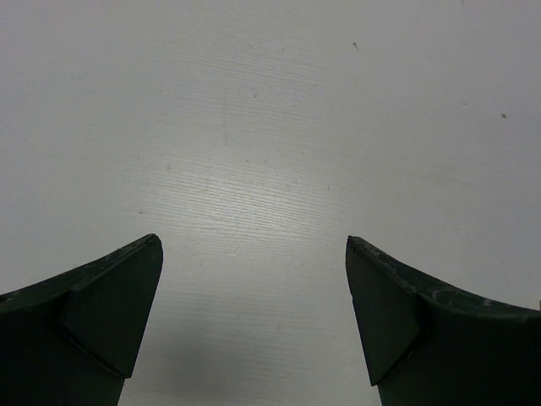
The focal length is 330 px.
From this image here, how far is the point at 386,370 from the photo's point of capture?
0.327ft

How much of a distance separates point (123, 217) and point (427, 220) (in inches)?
12.52

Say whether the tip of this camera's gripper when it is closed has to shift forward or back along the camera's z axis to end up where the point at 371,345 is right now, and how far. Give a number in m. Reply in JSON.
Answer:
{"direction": "back", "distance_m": 0.036}

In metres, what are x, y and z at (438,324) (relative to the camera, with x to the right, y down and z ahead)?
(0.037, 0.025, 0.070)

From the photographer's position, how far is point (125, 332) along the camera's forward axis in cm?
11.1

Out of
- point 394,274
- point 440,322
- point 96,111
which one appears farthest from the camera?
point 96,111

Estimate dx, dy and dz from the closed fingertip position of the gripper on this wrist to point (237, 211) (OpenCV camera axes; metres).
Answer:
(-0.022, -0.012, 0.183)

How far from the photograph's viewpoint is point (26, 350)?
2.57 inches

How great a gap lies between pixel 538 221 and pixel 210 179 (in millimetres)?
384

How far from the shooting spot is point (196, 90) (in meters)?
0.347

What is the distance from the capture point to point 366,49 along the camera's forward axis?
389mm

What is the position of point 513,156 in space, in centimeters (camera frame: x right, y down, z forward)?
(30.3, -6.0, 39.8)

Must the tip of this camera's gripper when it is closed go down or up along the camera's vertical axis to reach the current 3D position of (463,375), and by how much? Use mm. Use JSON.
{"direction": "down", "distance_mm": 17}

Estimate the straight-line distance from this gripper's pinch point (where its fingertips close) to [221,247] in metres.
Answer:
0.180

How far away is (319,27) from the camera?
0.384 metres

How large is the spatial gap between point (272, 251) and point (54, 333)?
264 millimetres

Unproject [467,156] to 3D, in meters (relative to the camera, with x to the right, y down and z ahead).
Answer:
(0.240, -0.058, 0.387)

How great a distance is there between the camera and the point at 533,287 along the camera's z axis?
14.69 inches

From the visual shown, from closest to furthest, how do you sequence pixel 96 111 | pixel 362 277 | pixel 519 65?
pixel 362 277 → pixel 96 111 → pixel 519 65

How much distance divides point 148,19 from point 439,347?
0.397 meters

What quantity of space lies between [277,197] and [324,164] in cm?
6.4

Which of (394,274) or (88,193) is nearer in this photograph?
(394,274)

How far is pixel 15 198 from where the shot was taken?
301 millimetres

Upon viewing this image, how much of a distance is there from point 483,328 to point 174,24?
0.392 m

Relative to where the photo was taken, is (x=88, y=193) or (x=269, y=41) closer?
(x=88, y=193)

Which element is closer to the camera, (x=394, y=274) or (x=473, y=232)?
(x=394, y=274)

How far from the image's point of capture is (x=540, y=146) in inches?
16.03
